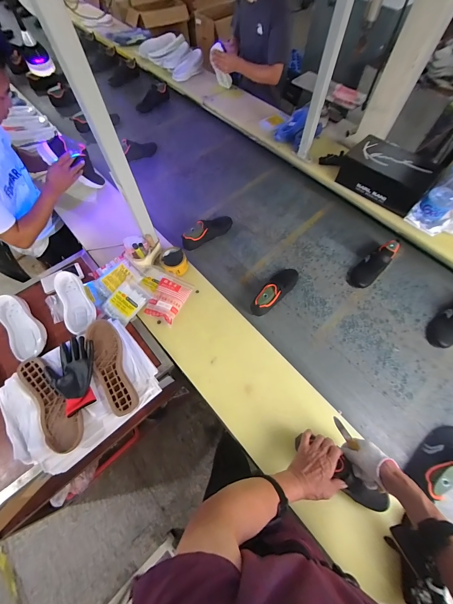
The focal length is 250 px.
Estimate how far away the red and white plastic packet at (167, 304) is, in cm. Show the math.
Edges: (177, 282), (158, 318)
Physical size across the line of sight ≈ 13.9 cm
Apparent size = √((177 − 158)² + (318 − 282)²) = 41 px
Distance = focal length × physical size ÷ apparent size = 250 × 13.9 ÷ 41 = 84.8 cm
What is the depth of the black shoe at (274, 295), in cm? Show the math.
Edges: (251, 312), (296, 270)
Physical size across the line of sight ≈ 22.8 cm
Apparent size = √((296 − 251)² + (312 − 270)²) = 62 px
Distance = focal length × physical size ÷ apparent size = 250 × 22.8 ÷ 62 = 91.9 cm
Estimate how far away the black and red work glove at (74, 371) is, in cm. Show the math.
Edges: (71, 337), (71, 416)
Physical size across the line of sight ≈ 21.5 cm
Apparent size = 416 − 337 = 79 px
Distance = focal length × physical size ÷ apparent size = 250 × 21.5 ÷ 79 = 68.0 cm
